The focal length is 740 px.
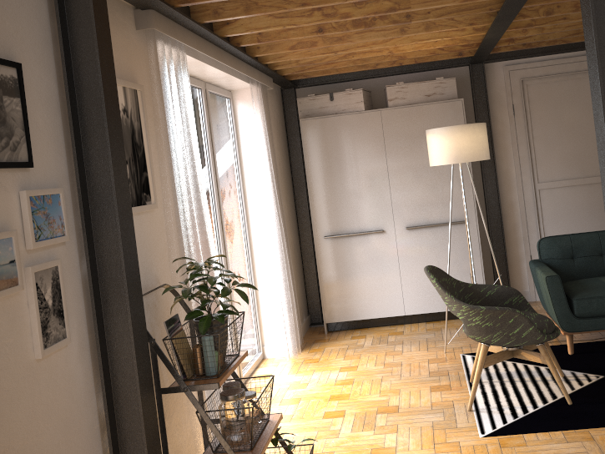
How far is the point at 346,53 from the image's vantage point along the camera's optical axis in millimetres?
5941

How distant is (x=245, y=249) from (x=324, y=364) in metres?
1.12

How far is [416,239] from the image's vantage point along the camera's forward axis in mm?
6712

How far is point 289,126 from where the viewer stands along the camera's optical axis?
7290mm

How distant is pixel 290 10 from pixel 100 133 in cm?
163

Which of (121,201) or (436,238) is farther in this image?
(436,238)

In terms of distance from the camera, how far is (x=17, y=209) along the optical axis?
91.3 inches

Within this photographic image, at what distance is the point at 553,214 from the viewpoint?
278 inches

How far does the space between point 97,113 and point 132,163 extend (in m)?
0.55

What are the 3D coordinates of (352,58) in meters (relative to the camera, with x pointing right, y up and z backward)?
(0.41, 1.37, -5.94)

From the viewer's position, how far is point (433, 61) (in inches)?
261

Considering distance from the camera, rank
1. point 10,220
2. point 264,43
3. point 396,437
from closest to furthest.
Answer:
1. point 10,220
2. point 396,437
3. point 264,43

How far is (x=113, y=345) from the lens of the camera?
274 cm

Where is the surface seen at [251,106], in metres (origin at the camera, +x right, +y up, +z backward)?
(-0.42, 1.01, -6.14)

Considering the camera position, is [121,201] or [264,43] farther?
[264,43]

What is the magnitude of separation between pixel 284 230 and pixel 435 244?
4.70 feet

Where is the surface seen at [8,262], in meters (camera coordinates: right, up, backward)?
(-0.85, -0.10, -2.22)

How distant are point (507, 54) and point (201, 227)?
4.21 m

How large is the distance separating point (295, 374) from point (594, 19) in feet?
12.9

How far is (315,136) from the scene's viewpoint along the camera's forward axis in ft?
22.2

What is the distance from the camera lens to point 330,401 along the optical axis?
4910mm

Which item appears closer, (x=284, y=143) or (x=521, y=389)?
(x=521, y=389)

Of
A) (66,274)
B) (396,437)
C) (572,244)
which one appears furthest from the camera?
(572,244)
